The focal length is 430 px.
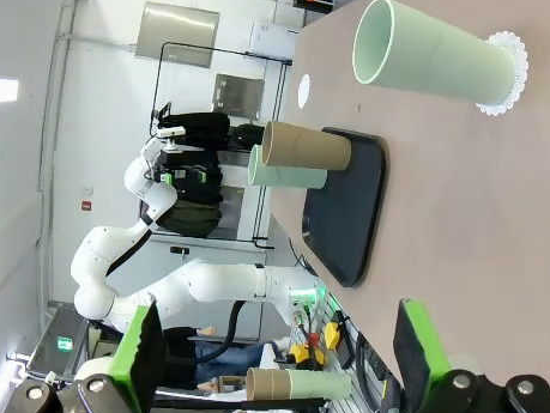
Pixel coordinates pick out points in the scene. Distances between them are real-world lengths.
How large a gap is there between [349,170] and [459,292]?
1.252ft

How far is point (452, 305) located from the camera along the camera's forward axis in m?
0.469

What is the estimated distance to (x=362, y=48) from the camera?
0.428 metres

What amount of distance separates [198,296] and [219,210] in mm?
3564

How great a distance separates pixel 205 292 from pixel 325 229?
0.437m

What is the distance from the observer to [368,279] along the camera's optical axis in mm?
686

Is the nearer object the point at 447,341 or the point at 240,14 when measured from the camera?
the point at 447,341

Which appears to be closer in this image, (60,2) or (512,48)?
(512,48)

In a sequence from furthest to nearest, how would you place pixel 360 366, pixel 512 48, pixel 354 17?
pixel 360 366, pixel 354 17, pixel 512 48

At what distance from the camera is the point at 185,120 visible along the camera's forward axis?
4159mm

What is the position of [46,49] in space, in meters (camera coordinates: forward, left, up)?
(3.502, 2.150, 1.464)

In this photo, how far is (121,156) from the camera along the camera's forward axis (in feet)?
14.425

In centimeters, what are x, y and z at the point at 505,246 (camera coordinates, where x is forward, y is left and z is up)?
(39.9, -23.4, -4.1)

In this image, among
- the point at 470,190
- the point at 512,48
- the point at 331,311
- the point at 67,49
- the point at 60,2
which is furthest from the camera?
the point at 67,49

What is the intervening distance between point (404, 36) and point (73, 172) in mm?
4619

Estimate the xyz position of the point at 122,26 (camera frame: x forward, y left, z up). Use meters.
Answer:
(4.080, 1.589, 1.872)

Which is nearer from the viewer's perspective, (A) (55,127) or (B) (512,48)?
(B) (512,48)

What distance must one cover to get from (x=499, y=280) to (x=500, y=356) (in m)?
0.078

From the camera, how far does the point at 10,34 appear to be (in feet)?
8.676

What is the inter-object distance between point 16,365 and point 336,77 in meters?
3.936

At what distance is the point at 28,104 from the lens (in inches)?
132.57

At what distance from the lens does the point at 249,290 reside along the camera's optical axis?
1.224 m

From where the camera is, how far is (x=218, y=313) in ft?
15.770
